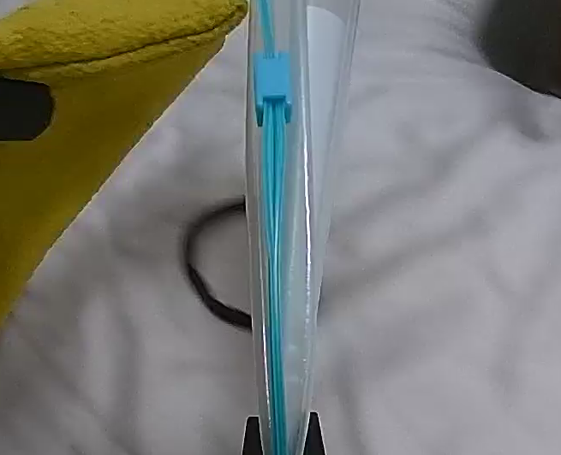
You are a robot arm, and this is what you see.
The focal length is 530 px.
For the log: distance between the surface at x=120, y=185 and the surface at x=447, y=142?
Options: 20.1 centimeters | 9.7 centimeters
20.1 centimeters
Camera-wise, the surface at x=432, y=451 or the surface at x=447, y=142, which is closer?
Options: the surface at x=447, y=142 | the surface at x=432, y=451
the surface at x=432, y=451
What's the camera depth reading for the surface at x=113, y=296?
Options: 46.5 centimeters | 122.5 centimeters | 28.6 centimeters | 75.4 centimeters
28.6 centimeters
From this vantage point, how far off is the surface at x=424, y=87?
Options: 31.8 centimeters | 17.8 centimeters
31.8 centimeters
